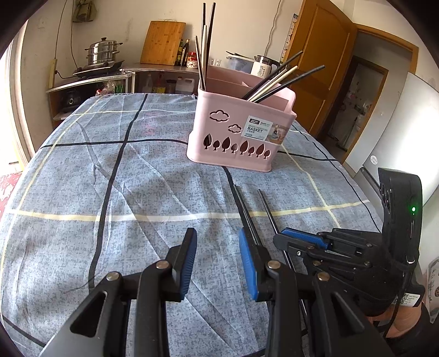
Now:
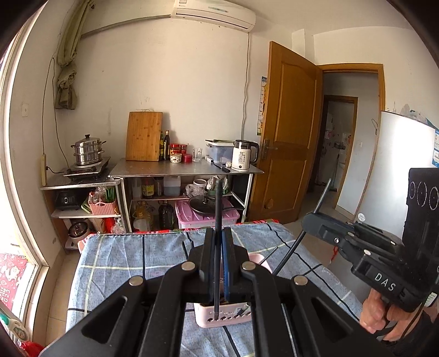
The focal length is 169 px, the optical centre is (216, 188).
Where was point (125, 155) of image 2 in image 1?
[140, 59]
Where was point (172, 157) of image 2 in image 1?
[189, 62]
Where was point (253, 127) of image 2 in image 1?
[277, 54]
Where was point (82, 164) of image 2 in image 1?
[94, 63]
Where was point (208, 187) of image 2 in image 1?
hidden
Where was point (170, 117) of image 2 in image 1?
[193, 29]
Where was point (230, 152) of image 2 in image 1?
[249, 67]
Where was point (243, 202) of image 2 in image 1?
hidden
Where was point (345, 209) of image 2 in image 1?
[351, 166]
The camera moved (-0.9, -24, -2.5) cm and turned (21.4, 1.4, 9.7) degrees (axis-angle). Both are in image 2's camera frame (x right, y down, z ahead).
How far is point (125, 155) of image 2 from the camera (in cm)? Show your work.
Same point in image 1: (140, 59)
Lens distortion: too large to triangulate
Estimated depth ≈ 130.2 cm
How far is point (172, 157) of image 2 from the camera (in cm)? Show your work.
Same point in image 1: (189, 62)
Lens distortion: too large to triangulate
Estimated depth ≈ 138.8 cm
